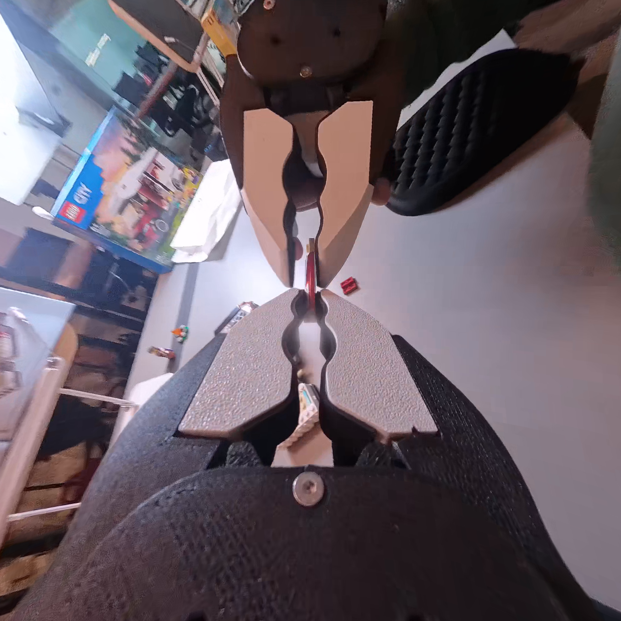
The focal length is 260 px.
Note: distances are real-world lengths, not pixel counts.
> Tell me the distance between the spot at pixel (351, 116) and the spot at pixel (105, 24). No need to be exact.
about 246 inches
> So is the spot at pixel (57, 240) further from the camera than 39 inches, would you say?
yes
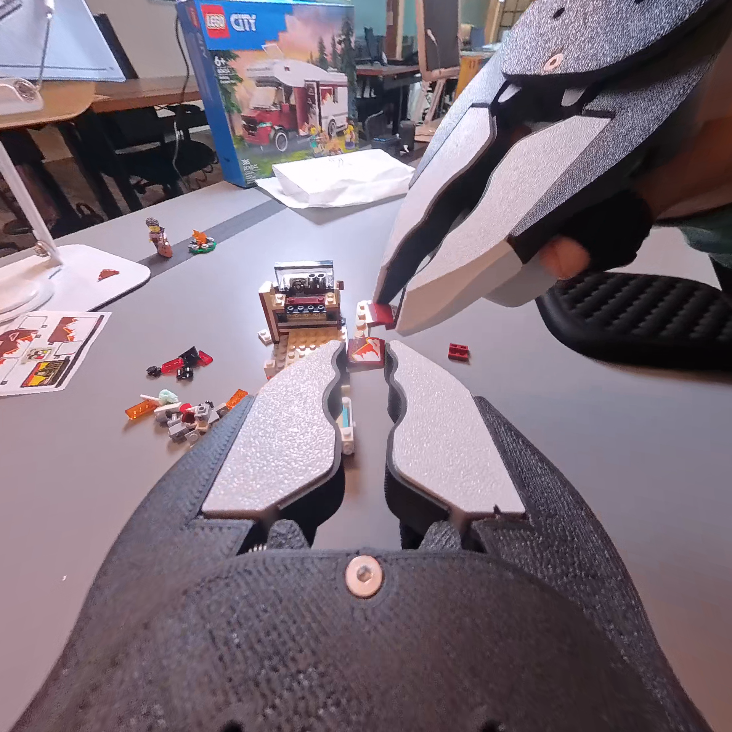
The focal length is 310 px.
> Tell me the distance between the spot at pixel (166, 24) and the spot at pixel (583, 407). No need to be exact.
about 213 inches
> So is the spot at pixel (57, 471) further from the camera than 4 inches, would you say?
yes
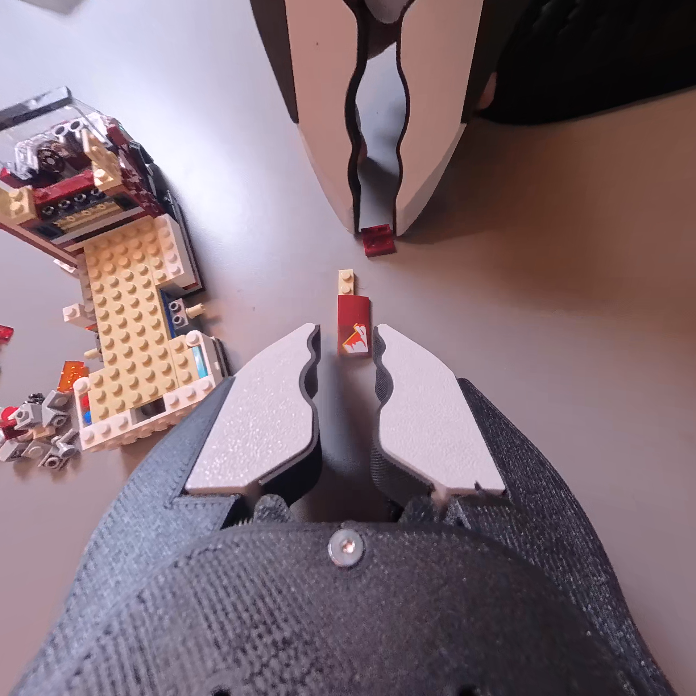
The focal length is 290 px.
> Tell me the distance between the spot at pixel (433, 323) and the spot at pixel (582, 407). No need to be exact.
about 3 inches
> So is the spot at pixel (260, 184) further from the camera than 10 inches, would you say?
no
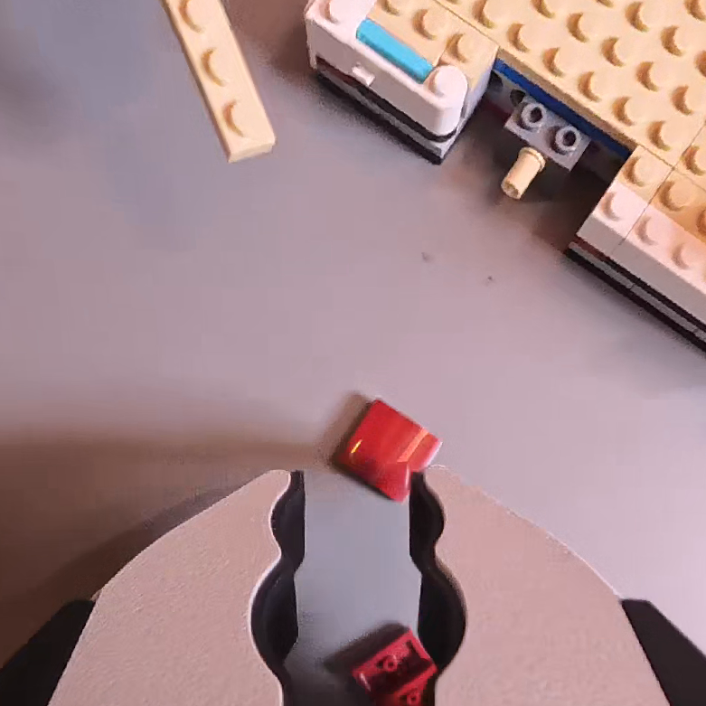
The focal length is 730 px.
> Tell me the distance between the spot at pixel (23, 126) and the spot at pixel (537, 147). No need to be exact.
about 4 inches
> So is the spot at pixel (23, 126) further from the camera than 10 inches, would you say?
no
